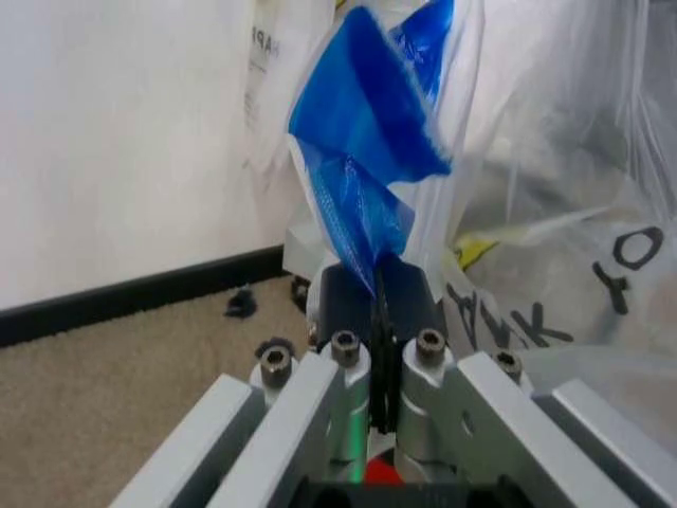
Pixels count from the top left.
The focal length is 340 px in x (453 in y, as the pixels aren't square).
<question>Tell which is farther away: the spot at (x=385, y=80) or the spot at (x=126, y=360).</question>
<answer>The spot at (x=126, y=360)</answer>
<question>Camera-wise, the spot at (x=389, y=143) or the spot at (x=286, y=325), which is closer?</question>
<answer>The spot at (x=389, y=143)</answer>
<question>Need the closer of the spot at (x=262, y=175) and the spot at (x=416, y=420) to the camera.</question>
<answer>The spot at (x=416, y=420)</answer>
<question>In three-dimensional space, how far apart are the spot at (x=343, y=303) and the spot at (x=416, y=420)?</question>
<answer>3.2 centimeters</answer>
